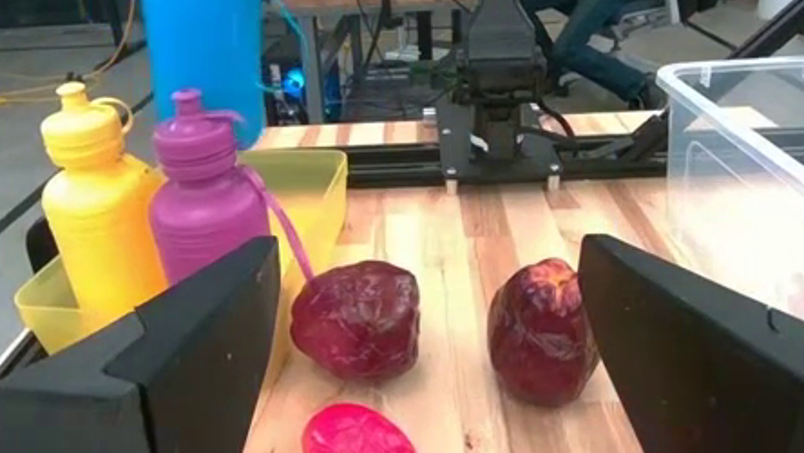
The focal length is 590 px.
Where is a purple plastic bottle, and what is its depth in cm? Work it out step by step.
Position in the image: (210, 207)
Endpoints: (151, 219), (259, 178)
Apparent size = sqrt((259 - 151)^2 + (219 - 178)^2) = 116 px
Physical size ≈ 6.9 cm
Distance from the camera = focal length * physical size / apparent size = 590 * 6.9 / 116 = 35.1 cm
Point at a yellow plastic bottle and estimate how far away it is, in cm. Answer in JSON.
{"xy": [102, 187], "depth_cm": 37.7}
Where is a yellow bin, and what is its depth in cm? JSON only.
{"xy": [303, 173], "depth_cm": 60.4}
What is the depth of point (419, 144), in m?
0.706
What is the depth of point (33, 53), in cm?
457.9
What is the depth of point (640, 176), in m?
0.621
